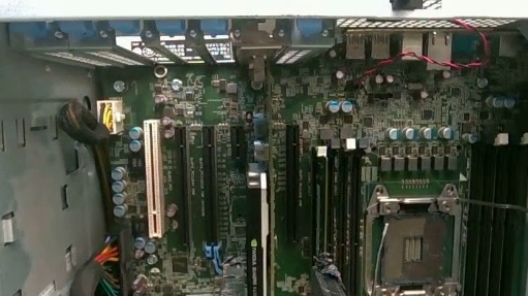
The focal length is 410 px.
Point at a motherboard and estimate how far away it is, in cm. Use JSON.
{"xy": [268, 177], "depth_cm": 24.9}
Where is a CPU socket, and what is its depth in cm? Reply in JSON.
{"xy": [410, 232], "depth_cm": 31.7}
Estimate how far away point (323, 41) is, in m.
0.191
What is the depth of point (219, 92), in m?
0.300
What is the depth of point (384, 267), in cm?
31.9
